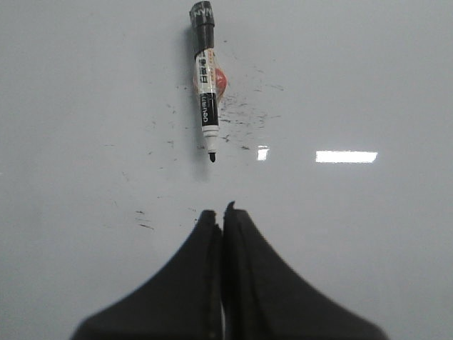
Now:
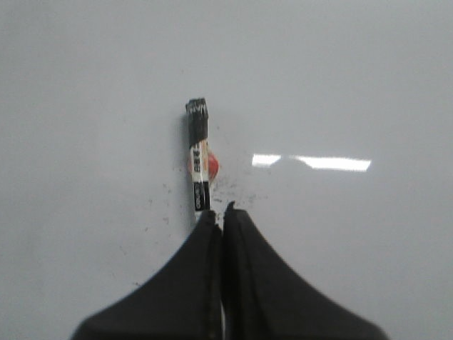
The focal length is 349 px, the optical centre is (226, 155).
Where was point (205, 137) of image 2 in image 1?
[212, 46]
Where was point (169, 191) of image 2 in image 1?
[173, 112]
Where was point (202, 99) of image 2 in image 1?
[208, 2]
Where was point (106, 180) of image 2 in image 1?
[105, 100]
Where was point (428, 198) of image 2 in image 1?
out of view
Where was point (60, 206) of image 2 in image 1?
[56, 129]
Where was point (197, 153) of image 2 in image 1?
[203, 62]
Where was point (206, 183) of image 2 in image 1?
[214, 95]
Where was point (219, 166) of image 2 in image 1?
[227, 82]
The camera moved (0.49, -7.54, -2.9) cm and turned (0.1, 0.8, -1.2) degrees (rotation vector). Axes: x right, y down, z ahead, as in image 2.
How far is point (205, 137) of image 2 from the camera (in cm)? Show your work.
Same point in image 1: (212, 46)
Lens distortion: small
Corrected for the turn = (212, 46) rotated by (-0.1, -0.8, 1.2) degrees = (209, 46)
Disparity in y = 46 - 137 = -91 px
Pixels from centre = 46 - 155 = -109 px
Depth = (focal length * move down - pixels from centre * move ahead) / disparity = (349 * (-7.54) - (-109) * (-2.9)) / (-91) = (-2631.46 - 316.1) / (-91) = -2947.56 / (-91) = 32.4 cm
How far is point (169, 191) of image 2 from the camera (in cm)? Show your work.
Same point in image 1: (173, 112)
Lens distortion: small
Corrected for the turn = (173, 112) rotated by (-0.1, -0.8, 1.2) degrees = (169, 111)
Disparity in y = 111 - 191 = -80 px
Pixels from centre = 111 - 155 = -44 px
Depth = (focal length * move down - pixels from centre * move ahead) / disparity = (349 * (-7.54) - (-44) * (-2.9)) / (-80) = (-2631.46 - 127.6) / (-80) = -2759.06 / (-80) = 34.5 cm
